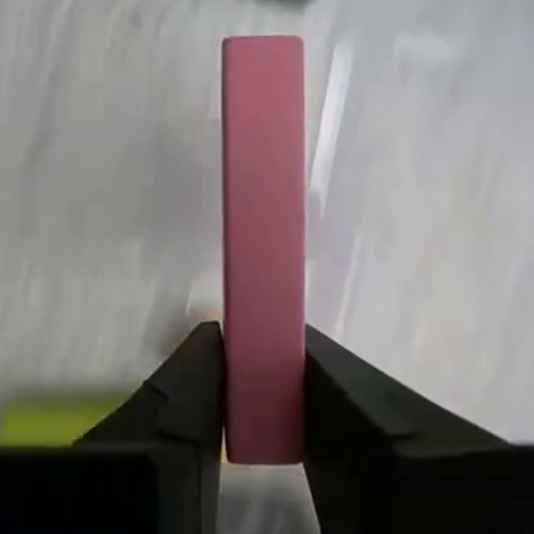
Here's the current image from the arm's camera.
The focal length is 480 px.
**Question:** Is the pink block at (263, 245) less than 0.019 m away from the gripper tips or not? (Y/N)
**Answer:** N

